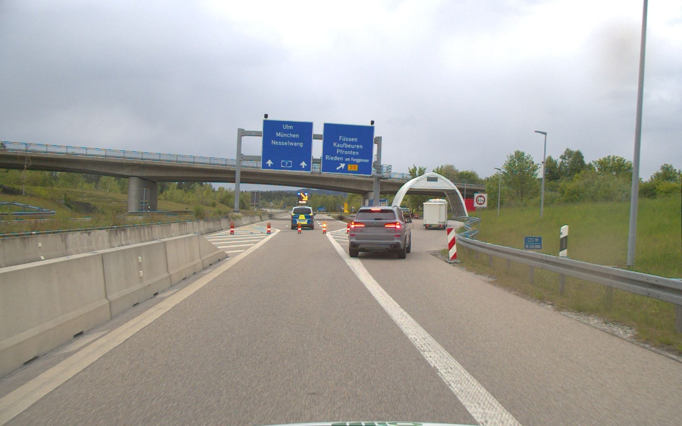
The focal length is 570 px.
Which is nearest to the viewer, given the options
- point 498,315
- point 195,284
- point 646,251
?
point 498,315

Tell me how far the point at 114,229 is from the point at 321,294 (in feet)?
40.3

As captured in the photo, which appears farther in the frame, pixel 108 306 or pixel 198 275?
pixel 198 275

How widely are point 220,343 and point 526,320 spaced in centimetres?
445

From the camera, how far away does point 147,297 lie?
31.8ft

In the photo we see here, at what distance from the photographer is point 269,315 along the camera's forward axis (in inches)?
335

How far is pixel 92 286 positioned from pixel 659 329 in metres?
7.58

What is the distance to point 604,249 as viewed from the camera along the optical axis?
1997 cm

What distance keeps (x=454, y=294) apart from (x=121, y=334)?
620cm

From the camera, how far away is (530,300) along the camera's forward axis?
10389 millimetres

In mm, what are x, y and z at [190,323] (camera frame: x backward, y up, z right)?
(-7880, -1492, -2140)

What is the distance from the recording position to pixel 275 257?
64.1ft

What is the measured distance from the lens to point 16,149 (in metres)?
78.2

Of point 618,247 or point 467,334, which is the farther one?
point 618,247

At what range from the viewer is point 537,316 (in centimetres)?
868

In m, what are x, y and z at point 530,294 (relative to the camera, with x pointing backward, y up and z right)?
(-11.42, -1.62, 3.66)

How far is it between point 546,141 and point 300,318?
3462 cm

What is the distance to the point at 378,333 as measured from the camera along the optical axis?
7307 mm

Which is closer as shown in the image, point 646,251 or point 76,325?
point 76,325

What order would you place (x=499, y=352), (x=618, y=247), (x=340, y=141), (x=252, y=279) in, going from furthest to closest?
(x=340, y=141), (x=618, y=247), (x=252, y=279), (x=499, y=352)

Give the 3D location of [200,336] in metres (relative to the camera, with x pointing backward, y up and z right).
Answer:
(-7.00, -1.48, -1.79)

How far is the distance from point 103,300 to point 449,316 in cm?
493

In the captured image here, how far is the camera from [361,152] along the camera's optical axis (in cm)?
6027
